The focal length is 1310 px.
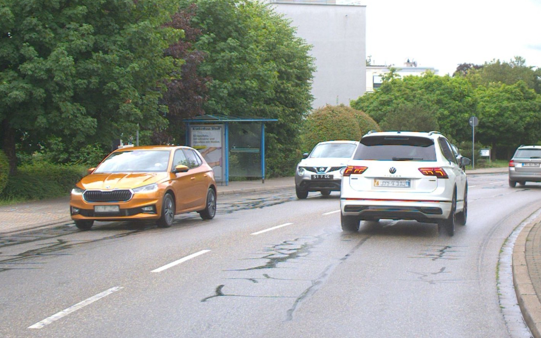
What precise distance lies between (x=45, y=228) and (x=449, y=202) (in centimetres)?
747

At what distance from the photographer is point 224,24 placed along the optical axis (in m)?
47.7

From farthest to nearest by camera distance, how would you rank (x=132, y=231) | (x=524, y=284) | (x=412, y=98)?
(x=412, y=98) → (x=132, y=231) → (x=524, y=284)

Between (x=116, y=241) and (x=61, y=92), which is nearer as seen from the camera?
(x=116, y=241)

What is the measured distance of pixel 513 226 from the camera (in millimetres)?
24255

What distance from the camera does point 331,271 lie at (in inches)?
603

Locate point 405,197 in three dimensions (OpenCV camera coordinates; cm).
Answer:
(204, 43, 2002)

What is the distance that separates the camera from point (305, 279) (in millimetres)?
14671

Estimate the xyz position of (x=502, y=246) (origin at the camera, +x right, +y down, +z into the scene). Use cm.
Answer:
(341, 114, 1947)

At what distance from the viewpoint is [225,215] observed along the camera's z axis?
25.4 meters

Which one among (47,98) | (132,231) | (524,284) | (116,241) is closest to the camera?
(524,284)

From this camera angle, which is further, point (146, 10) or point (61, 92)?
point (146, 10)

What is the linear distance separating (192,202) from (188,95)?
20545 mm

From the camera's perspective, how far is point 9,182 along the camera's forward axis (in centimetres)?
3156

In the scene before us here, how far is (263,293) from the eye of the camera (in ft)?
43.1

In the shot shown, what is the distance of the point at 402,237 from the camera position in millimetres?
20746

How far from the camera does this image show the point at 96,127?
31.9m

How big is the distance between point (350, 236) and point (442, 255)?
2.67 metres

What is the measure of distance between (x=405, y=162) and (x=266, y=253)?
12.3 ft

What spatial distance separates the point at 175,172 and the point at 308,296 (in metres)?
10.9

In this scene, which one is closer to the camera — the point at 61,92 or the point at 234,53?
the point at 61,92

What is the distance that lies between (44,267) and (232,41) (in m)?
33.6

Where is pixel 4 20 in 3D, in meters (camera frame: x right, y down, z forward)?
(-6.40, -3.55, 31.36)
